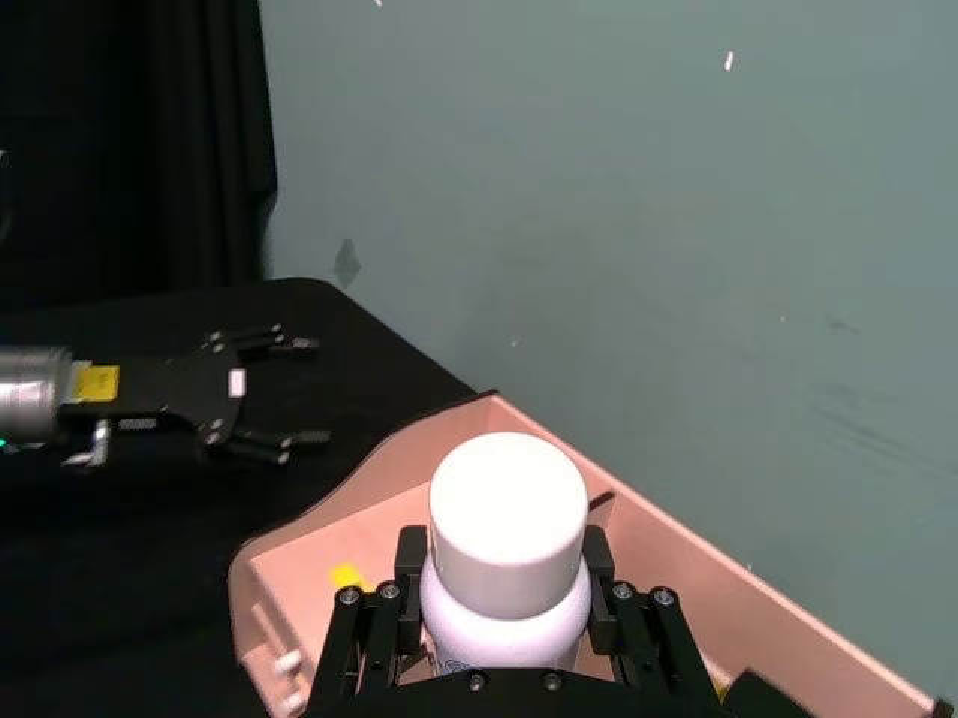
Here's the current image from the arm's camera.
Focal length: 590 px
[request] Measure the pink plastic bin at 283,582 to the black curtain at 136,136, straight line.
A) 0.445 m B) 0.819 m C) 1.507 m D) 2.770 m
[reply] B) 0.819 m
